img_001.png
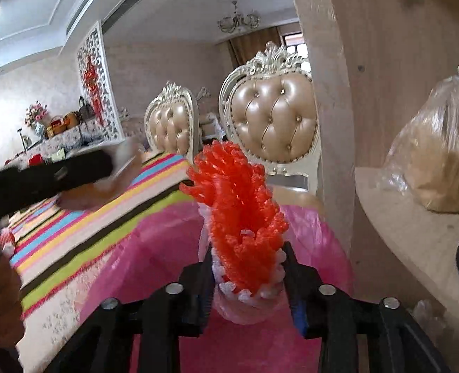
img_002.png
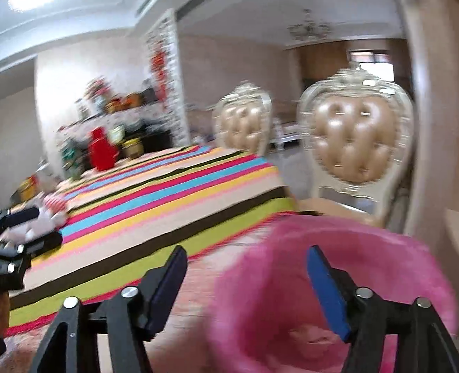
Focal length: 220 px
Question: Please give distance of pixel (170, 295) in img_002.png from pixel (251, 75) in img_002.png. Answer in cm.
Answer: 490.0 centimeters

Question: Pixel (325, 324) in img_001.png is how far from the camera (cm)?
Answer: 5.7 centimeters

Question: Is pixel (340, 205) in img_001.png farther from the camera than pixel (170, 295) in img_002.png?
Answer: yep

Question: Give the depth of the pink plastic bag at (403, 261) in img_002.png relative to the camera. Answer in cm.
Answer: 18.1 centimeters

